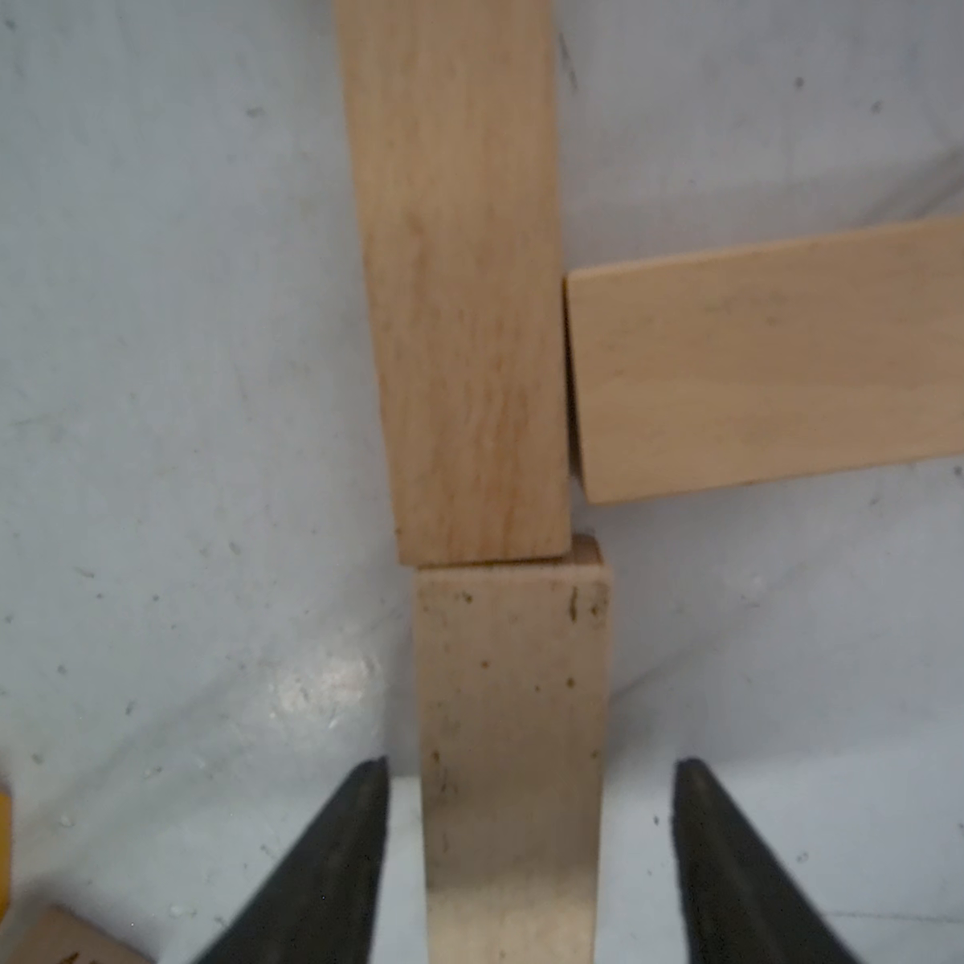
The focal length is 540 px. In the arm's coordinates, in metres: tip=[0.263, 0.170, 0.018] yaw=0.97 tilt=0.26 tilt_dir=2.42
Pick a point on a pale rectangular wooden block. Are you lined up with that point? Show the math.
Pale rectangular wooden block: pixel (513, 659)
Where the gripper would land: (535, 790)
Error right in the picture ~ -0.004 m
Error up in the picture ~ 0.029 m
Picture right, in the arm's axes = (cos(yaw), sin(yaw)) = (cos(0.97), sin(0.97)) = (0.565, 0.825)
Picture up, in the arm's axes = (-sin(yaw), cos(yaw)) = (-0.825, 0.565)
Move = error right * picture right + error up * picture up = -0.004 * (0.565, 0.825) + 0.029 * (-0.825, 0.565) = (-0.026, 0.013) m
New position = tip + move = (0.263, 0.170) + (-0.026, 0.013) = (0.237, 0.183) m
Distance to move = sqrt((-0.026)**2 + 0.013**2) = 0.029 m
Lined up (within 0.02 m)? 0.029 >= 0.02, so no
